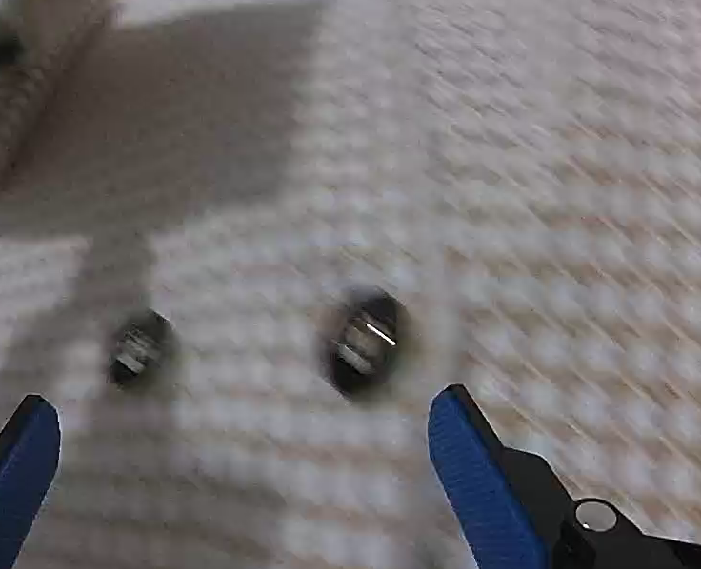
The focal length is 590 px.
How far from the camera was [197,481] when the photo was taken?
158 millimetres

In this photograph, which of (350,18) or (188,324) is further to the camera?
(350,18)

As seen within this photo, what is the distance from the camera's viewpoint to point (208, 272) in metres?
0.194

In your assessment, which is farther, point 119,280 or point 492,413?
point 119,280

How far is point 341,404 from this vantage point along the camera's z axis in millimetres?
157

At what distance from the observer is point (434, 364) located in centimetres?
15.2

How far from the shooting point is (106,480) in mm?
166

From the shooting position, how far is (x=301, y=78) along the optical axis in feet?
0.730

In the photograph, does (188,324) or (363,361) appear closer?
(363,361)

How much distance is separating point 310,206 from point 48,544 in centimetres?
14.0

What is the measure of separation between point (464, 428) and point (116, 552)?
4.49 inches

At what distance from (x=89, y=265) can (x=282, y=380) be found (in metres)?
0.108

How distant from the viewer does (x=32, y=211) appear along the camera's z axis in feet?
0.844

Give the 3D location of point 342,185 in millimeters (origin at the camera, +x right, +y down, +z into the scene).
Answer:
(-2, -31, 182)

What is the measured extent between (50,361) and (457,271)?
15.2 cm

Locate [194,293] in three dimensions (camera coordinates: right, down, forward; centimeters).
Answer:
(-5.2, 0.3, 19.2)

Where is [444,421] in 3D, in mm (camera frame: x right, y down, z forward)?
(19, 26, 111)

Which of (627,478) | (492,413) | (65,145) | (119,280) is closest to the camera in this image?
(627,478)

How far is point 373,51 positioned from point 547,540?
18.8 cm

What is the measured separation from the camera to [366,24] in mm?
225

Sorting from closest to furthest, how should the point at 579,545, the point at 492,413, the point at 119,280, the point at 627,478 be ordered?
the point at 579,545, the point at 627,478, the point at 492,413, the point at 119,280

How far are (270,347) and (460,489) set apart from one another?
85 mm

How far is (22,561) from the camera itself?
0.156 m
